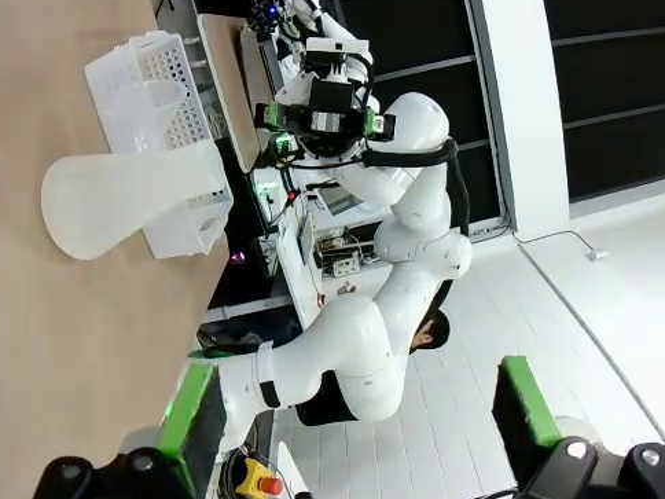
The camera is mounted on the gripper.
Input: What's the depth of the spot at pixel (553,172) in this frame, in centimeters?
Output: 457.7
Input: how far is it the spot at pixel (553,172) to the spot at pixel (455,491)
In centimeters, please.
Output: 328.0
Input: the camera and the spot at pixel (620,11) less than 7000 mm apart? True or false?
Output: True.
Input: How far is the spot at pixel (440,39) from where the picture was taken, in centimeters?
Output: 435.1
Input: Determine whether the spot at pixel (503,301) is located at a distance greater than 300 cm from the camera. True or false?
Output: True.
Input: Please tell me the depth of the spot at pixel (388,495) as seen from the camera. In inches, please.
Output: 109.0
